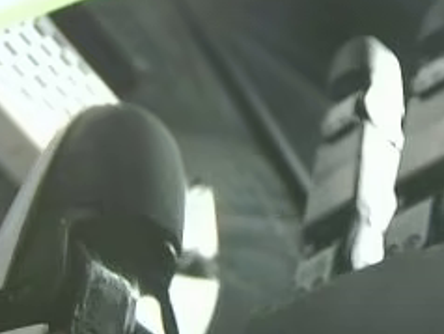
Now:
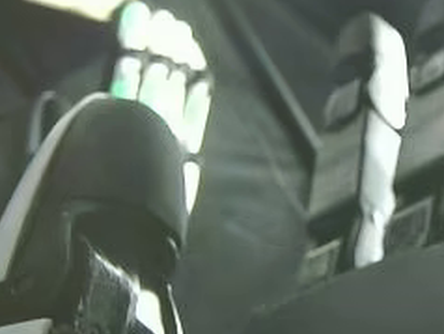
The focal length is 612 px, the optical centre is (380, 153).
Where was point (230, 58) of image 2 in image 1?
[229, 113]
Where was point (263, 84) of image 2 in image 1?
[261, 137]
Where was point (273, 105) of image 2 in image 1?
[270, 156]
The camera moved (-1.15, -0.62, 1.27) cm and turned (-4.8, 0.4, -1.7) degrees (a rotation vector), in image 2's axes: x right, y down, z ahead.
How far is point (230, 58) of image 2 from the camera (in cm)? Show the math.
Match in image 1: (229, 113)
Lens distortion: small
Corrected for the turn = (229, 113) rotated by (4.8, -0.4, 1.7) degrees = (225, 56)
Disparity in x = 225 - 230 = -5 px, too small to triangulate
Depth by eye ~ 86.9 cm
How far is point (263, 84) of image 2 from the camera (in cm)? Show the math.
Match in image 1: (261, 137)
Lens distortion: small
Corrected for the turn = (261, 137) rotated by (4.8, -0.4, 1.7) degrees = (257, 82)
Disparity in x = 257 - 263 = -6 px, too small to triangulate
Depth by eye ~ 90.0 cm
